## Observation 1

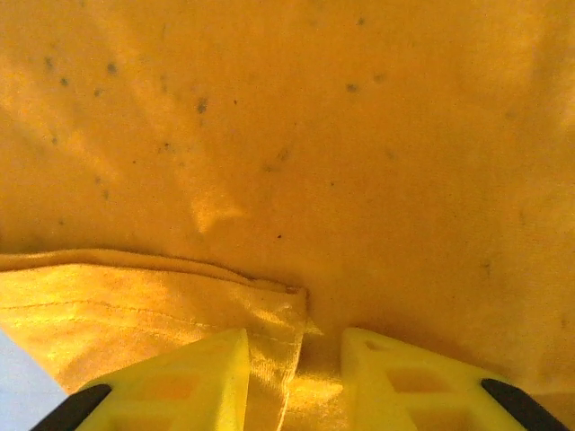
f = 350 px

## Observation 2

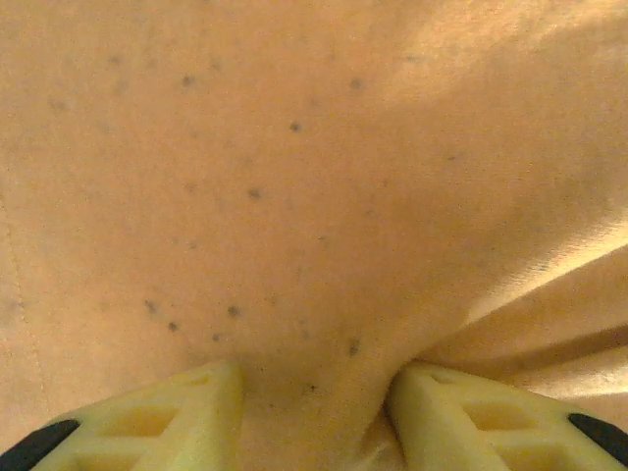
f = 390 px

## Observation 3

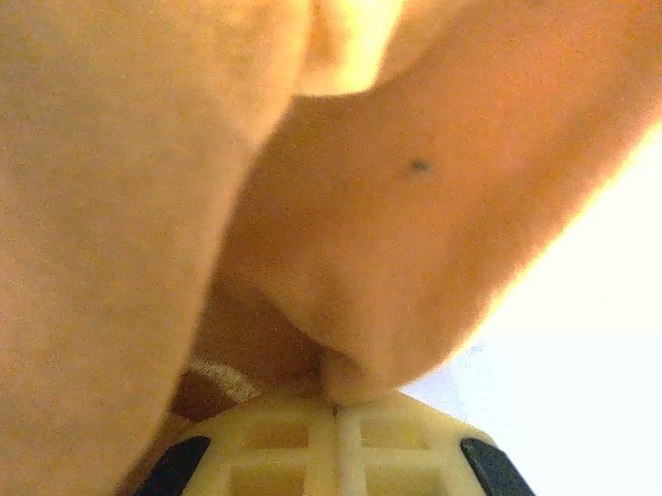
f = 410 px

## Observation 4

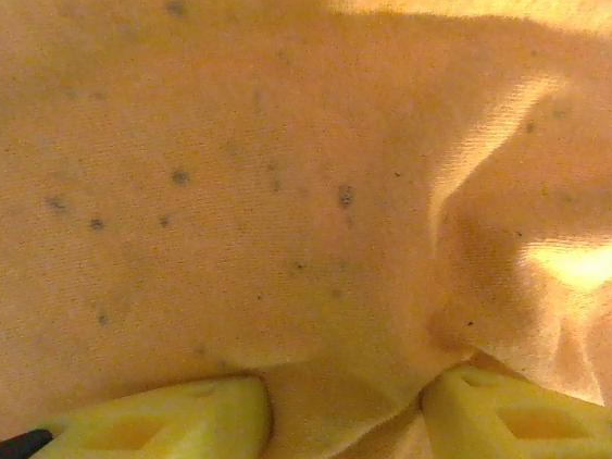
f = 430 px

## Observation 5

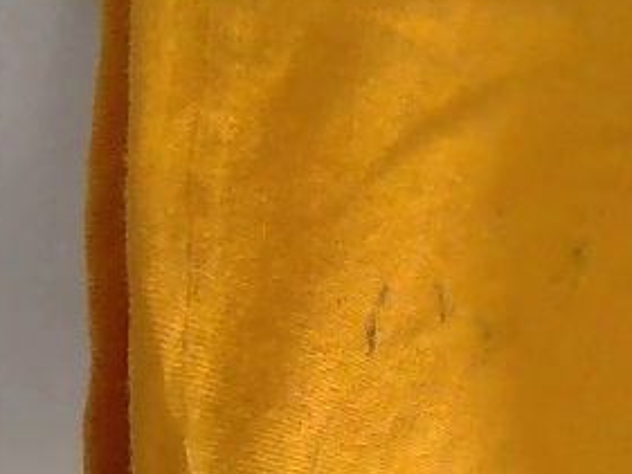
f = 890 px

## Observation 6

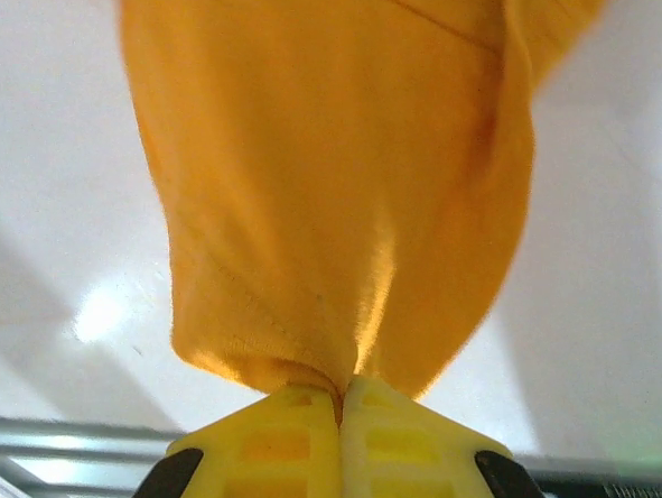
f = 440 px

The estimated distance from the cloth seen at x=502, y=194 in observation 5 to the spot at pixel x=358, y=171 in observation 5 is 0.030 meters.
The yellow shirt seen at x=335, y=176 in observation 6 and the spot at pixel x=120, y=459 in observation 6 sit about 0.225 meters from each other.
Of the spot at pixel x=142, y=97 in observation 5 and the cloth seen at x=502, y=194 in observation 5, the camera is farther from the cloth seen at x=502, y=194 in observation 5.
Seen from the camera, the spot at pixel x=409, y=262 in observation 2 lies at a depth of 0.082 meters.
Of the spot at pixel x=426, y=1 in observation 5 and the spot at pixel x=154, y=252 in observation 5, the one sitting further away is the spot at pixel x=426, y=1 in observation 5.
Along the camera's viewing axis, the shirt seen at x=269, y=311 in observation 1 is 0.094 meters out.
